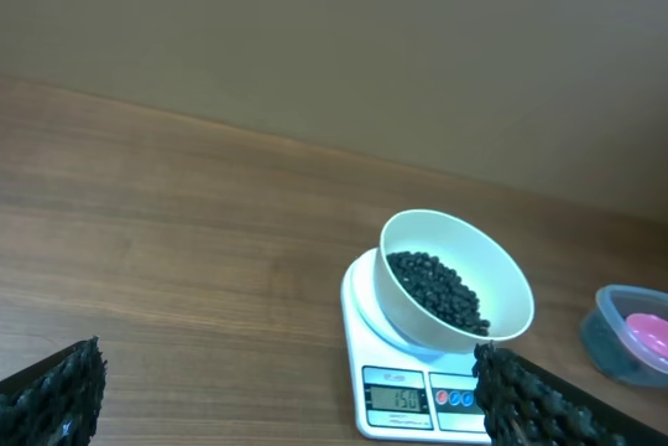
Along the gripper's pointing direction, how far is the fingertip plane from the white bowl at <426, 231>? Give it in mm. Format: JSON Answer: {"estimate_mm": 354}
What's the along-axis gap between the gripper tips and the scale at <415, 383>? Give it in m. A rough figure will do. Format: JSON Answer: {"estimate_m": 0.21}
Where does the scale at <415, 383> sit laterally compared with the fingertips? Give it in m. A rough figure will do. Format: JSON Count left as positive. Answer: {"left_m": -0.11}
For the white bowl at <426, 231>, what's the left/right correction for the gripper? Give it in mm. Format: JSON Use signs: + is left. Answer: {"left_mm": -149}
